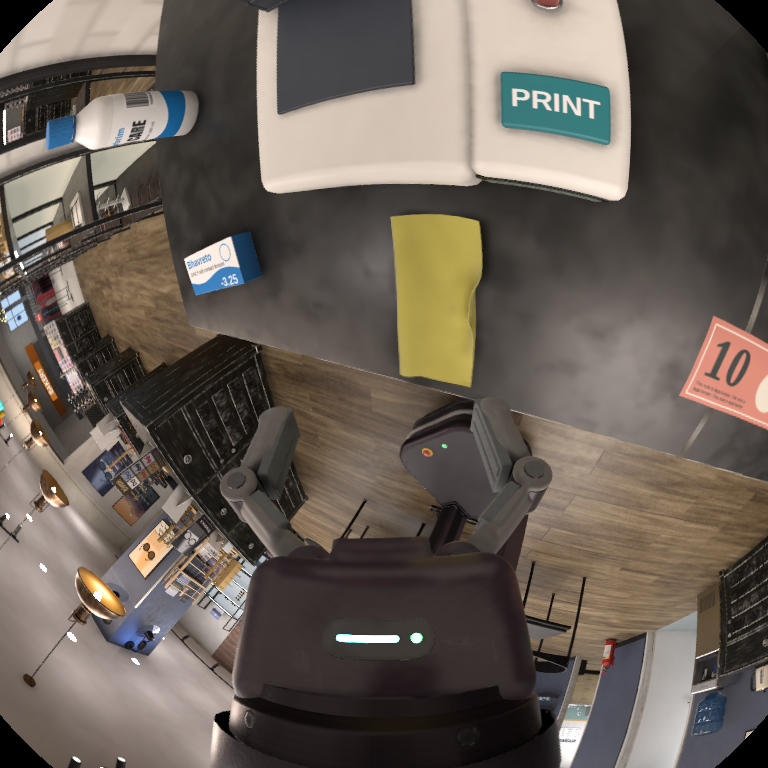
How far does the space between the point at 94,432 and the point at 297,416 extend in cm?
246.2

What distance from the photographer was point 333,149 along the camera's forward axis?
136mm

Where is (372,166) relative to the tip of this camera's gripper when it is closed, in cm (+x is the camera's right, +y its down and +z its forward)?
(-0.6, -13.0, 1.6)

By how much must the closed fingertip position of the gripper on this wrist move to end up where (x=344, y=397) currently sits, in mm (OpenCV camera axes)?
(-225, 64, 1615)

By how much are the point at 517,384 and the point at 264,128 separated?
0.26 m

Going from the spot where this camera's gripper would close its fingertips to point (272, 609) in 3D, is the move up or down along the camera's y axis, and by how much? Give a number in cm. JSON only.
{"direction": "down", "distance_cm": 2.9}

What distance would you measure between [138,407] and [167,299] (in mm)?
1365

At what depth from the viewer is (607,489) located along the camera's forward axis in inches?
48.17

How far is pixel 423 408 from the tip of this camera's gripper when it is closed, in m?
1.41

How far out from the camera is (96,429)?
2.19 meters

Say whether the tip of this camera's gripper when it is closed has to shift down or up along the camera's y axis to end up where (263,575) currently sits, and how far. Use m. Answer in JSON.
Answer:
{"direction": "down", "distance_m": 0.026}

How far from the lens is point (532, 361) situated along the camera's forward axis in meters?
0.21

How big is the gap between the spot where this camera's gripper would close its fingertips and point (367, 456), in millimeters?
1893

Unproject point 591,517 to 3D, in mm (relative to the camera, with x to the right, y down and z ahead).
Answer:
(1199, 771, 1364)

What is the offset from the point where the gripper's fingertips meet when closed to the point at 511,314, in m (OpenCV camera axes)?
(0.090, -0.062, 0.079)

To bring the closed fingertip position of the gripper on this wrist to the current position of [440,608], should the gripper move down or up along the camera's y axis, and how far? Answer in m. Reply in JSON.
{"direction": "down", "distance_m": 0.027}

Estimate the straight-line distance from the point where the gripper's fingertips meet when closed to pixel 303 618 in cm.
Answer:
8.4

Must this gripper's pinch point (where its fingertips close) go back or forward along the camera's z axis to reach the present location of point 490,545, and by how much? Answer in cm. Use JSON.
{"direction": "back", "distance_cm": 5.1}

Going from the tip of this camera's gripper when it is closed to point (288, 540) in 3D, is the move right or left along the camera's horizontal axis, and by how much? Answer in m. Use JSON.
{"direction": "left", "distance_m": 0.026}

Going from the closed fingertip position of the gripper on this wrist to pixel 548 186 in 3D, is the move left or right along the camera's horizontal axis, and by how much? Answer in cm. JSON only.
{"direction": "right", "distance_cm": 7.9}
